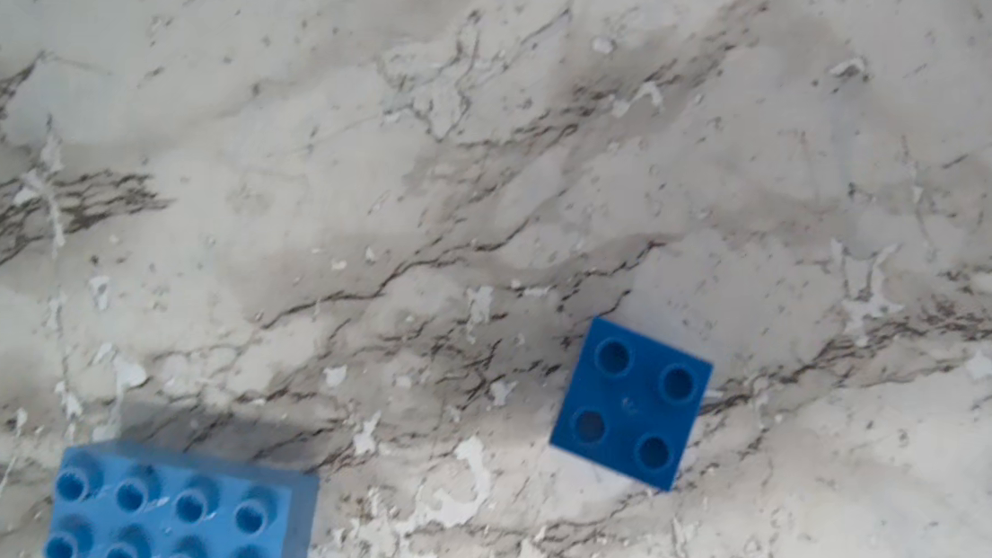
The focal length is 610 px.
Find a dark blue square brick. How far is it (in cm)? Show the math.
Location: (632, 402)
Endpoints: (606, 466), (657, 343)
Apparent size = sqrt((657 - 606)^2 + (466 - 343)^2) = 133 px
Actual size ≈ 3.0 cm
Depth = focal length * actual size / apparent size = 610 * 3.0 / 133 = 13.8 cm
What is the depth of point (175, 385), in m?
0.183
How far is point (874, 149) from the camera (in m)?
0.185
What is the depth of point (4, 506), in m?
0.183
